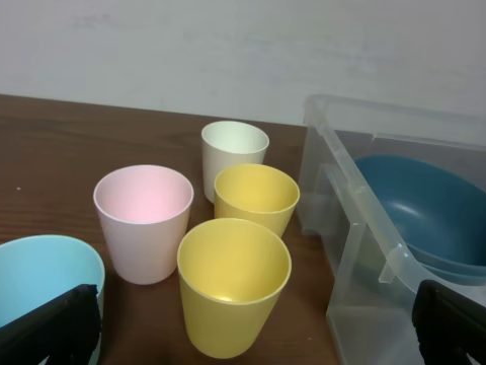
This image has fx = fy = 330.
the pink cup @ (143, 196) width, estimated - 6.2 centimetres
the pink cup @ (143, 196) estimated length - 10.0 centimetres
